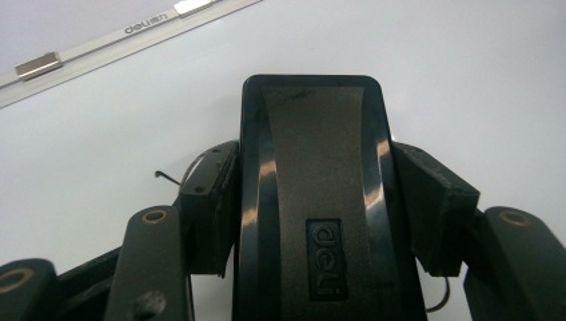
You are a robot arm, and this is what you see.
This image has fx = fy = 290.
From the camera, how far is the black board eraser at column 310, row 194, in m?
Around 0.08 m.
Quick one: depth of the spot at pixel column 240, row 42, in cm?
Around 15 cm.
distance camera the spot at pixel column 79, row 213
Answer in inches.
Around 4 in.
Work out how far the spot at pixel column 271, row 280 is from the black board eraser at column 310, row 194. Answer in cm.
Around 2 cm.
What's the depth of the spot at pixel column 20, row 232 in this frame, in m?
Around 0.11 m.
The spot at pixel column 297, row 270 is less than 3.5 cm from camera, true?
Nope.
